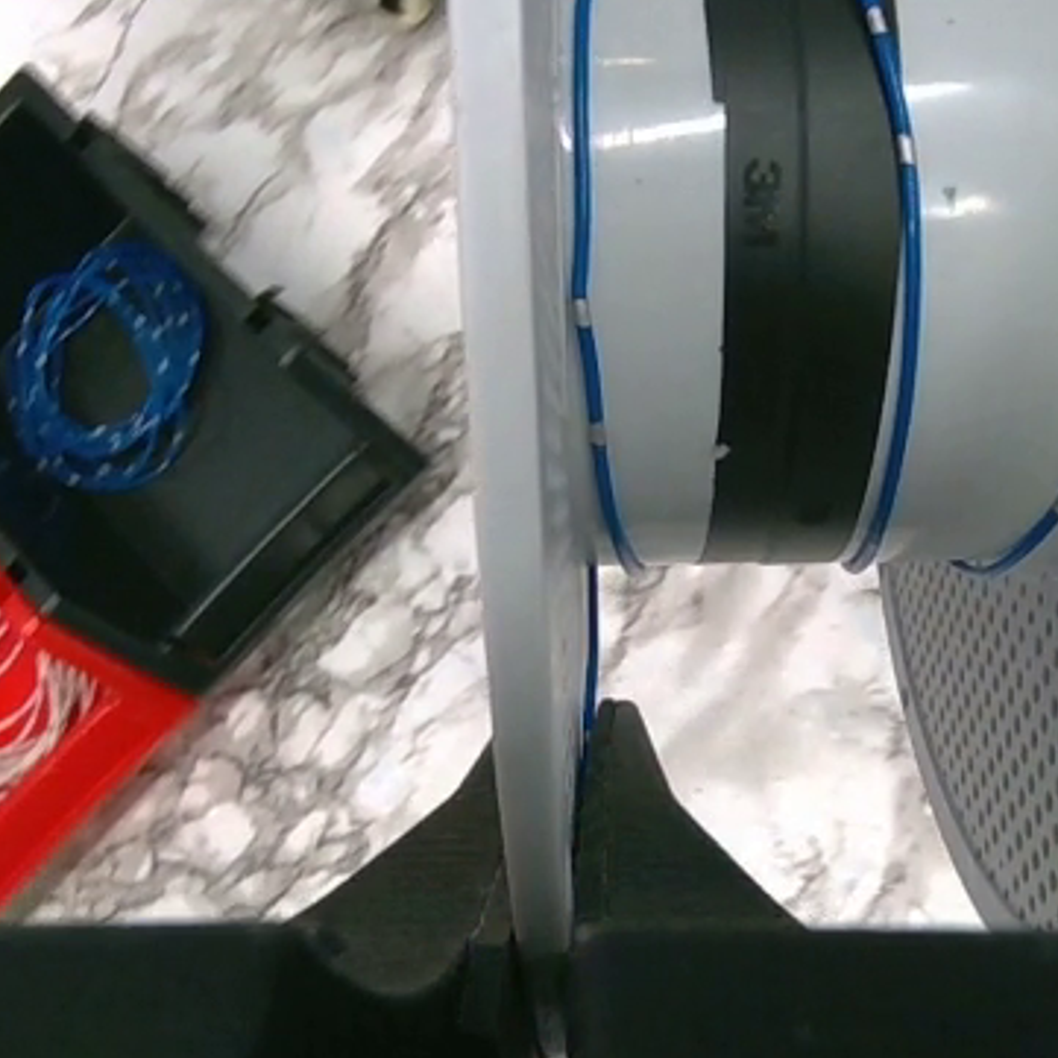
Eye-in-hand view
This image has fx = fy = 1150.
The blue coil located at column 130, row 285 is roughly 7.4 cm across.
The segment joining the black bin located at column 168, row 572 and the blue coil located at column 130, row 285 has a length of 11.4 cm.
